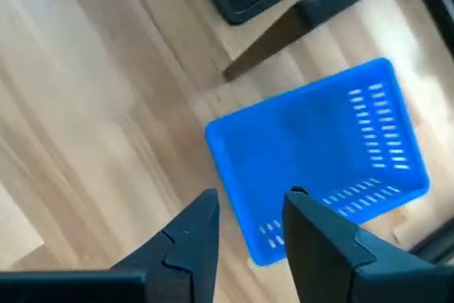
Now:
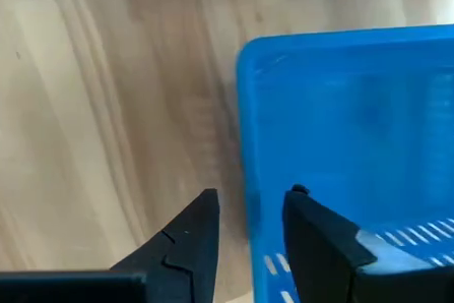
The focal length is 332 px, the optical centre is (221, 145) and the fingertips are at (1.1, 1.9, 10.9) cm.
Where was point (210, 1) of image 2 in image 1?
[192, 99]
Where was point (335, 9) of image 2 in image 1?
[260, 83]
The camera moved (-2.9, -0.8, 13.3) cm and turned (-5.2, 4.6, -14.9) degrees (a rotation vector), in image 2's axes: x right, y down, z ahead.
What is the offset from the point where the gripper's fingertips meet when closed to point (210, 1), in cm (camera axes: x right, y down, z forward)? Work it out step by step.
Same point in image 1: (192, 99)
Lens distortion: small
Without the rotation = (192, 99) rotated by (5.2, -4.6, 14.9) degrees = (182, 58)
Shift in y = 58 − 1 = 57 px
Pixels from centre = 58 − 145 = -87 px
Depth = (focal length × move down − pixels from centre × move ahead) / shift = (332 × (-0.8) − (-87) × 13.3) / 57 = (-265.6 − (-1157.1)) / 57 = 891.5 / 57 = 15.6 cm
Right of the camera = (x − centre x) × depth / focal length = (210 − 221) × 15.6 / 332 = -0.5 cm
Down from the camera = (y − centre y) × depth / focal length = (1 − 145) × 15.6 / 332 = -6.8 cm
From the fingertips = (right, down, depth) − fingertips = (-0.5, -6.8, 15.6) − (1.1, 1.9, 10.9) = (-1.6, -8.7, 4.7) cm
Is that point where the fingertips would close? no
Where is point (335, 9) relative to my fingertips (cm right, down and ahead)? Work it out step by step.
Same point in image 1: (260, 83)
Lens distortion: small
Without the rotation = (260, 83) rotated by (5.2, -4.6, 14.9) degrees = (253, 61)
Shift in x = 253 − 335 = -82 px
Pixels from centre = 253 − 221 = 32 px
Depth = (focal length × move right − pixels from centre × move ahead) / shift = (332 × (-2.9) − 32 × 13.3) / (-82) = (-962.8 − 425.6) / (-82) = -1388.4 / (-82) = 16.9 cm
Right of the camera = (x − centre x) × depth / focal length = (335 − 221) × 16.9 / 332 = 5.8 cm
Down from the camera = (y − centre y) × depth / focal length = (9 − 145) × 16.9 / 332 = -6.9 cm
From the fingertips = (right, down, depth) − fingertips = (5.8, -6.9, 16.9) − (1.1, 1.9, 10.9) = (4.7, -8.8, 6.0) cm
Is that point where the fingertips would close? no
